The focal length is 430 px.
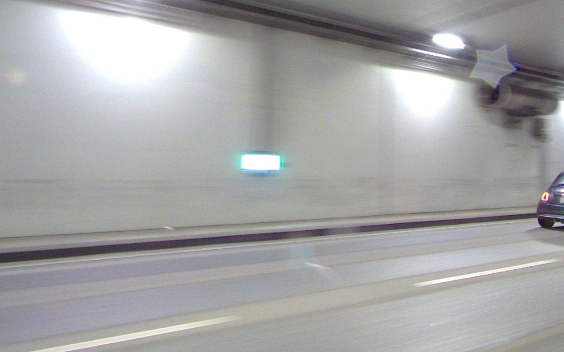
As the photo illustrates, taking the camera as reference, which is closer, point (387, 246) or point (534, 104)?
point (387, 246)

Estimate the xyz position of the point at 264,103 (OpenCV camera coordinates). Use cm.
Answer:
(-41, -161, 990)

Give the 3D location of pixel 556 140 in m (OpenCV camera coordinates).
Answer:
(10.49, -1.31, 16.98)

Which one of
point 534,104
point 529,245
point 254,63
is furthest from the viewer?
point 534,104

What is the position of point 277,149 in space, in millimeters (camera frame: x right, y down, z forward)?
(-107, -594, 10167)

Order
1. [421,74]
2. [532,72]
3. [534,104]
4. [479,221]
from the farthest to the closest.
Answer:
[532,72], [534,104], [421,74], [479,221]

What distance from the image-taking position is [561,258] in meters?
7.33

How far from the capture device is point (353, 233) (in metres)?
9.55

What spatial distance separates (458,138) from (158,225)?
975 cm

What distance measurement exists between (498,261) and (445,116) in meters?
7.29

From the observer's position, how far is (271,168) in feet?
33.0

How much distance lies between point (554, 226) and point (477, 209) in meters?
2.49

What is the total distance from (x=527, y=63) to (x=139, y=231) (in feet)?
47.4

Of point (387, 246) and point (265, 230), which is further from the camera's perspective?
point (265, 230)

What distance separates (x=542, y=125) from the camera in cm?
1602

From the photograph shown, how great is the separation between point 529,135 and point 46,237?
51.7 ft

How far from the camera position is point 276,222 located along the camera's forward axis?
32.4 feet

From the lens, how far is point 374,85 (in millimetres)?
11804

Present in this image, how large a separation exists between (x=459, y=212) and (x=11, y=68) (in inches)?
447

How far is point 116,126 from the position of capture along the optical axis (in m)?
8.14

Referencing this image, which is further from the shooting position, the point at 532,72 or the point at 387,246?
the point at 532,72

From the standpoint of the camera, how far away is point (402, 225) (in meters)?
10.5

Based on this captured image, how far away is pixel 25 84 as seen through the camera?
7295mm
